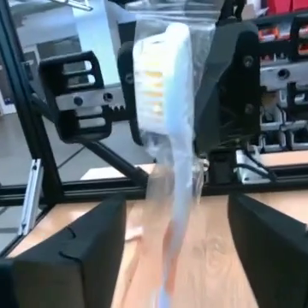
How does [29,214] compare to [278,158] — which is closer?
[29,214]

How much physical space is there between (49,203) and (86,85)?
476 mm

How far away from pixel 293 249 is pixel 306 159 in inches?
23.05

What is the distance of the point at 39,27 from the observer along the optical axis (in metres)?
4.229

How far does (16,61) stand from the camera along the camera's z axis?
509 mm

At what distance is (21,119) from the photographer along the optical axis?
1.771ft

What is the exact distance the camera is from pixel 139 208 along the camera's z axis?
529 millimetres

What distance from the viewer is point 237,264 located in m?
0.354

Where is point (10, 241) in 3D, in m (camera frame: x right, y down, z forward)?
(-0.276, 0.168, 0.522)

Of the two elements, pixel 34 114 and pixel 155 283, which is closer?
pixel 155 283

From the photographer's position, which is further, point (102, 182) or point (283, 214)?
point (102, 182)

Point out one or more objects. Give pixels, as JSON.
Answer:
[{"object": "brush", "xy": [169, 128]}]

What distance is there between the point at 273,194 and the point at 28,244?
0.438 meters

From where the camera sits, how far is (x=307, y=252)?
61mm

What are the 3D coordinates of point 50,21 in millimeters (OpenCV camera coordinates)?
(-1596, -2056, 4240)

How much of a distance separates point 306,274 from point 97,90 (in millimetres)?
150

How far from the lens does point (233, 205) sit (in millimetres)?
100

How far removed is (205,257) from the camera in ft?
1.234
